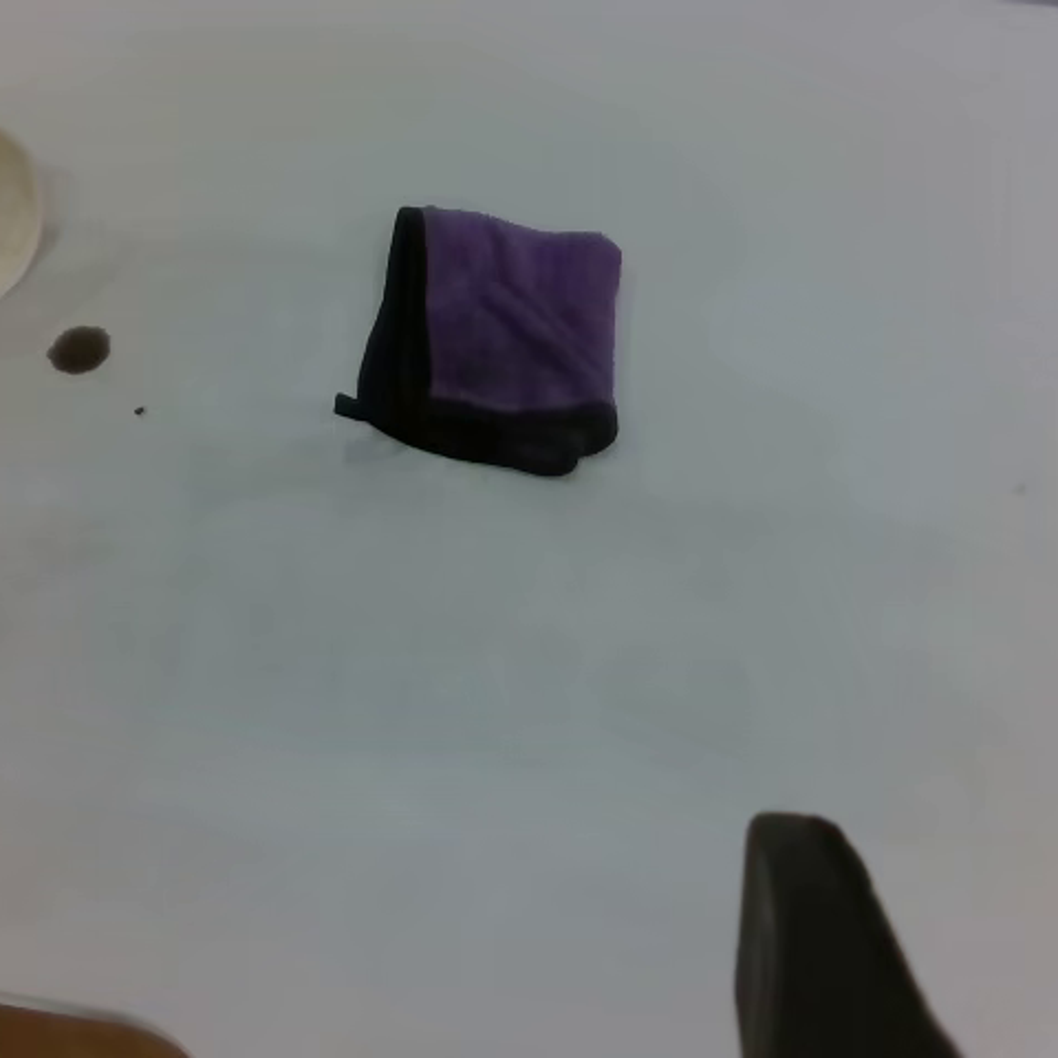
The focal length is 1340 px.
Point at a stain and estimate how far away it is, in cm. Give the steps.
Location: (80, 351)
Endpoints: (49, 350), (109, 350)
Span in pixels = 109 - 49 = 60 px
Real span: about 2.6 cm
Depth = focal length * real span / span in pixels = 1340 * 2.6 / 60 = 58.1 cm
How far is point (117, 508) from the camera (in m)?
0.554
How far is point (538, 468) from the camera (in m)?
0.561
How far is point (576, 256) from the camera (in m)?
0.611
